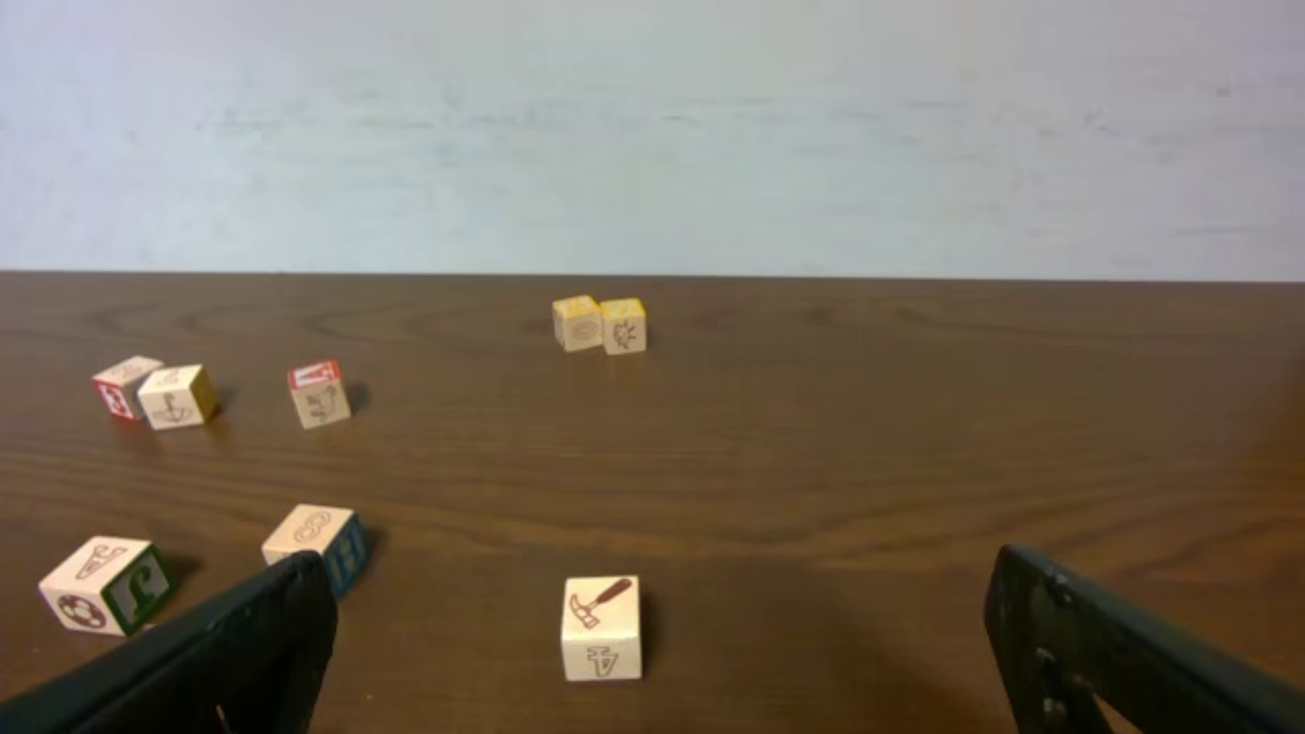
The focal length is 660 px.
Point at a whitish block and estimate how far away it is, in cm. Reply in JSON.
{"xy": [178, 398], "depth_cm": 40.9}
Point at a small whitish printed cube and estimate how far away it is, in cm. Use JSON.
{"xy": [107, 588], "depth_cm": 27.3}
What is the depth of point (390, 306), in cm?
56.6
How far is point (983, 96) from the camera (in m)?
0.509
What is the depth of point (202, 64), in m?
0.546
